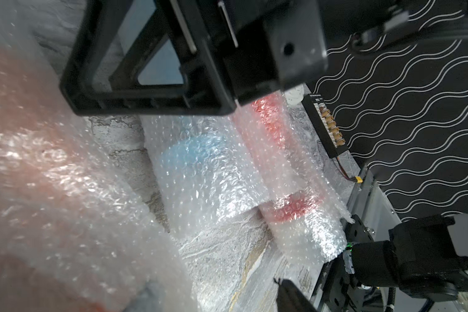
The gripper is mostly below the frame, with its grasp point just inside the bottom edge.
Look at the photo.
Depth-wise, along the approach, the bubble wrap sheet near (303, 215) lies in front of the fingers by 13.3cm.
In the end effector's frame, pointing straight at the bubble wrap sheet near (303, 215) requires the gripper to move down.
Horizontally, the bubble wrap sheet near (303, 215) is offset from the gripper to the right.
